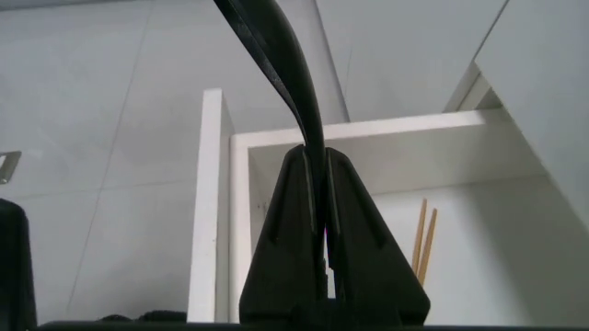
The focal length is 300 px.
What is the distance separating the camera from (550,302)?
1.030 feet

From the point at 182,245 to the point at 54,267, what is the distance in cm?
33.5

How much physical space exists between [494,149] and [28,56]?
170.8 centimetres

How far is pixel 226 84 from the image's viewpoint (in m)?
1.068

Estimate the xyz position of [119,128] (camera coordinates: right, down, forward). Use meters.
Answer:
(-0.579, -0.118, 1.001)

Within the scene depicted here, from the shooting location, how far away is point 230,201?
274 mm

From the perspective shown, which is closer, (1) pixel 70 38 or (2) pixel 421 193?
(2) pixel 421 193

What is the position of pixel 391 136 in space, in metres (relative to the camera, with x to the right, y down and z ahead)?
(0.102, -0.028, 0.310)

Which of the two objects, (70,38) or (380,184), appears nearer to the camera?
(380,184)

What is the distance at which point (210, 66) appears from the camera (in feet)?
3.708

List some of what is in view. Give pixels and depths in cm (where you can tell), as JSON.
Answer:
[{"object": "spoon", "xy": [275, 63]}, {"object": "drawer", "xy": [216, 184], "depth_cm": 23.9}]

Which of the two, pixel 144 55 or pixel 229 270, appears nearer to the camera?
pixel 229 270

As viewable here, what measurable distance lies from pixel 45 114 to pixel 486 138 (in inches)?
52.50

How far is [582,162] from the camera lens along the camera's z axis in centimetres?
16.8

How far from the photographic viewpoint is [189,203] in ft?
2.739

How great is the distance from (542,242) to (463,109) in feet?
0.630

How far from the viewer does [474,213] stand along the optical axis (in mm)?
378

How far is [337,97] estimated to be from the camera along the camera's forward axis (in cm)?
99.1
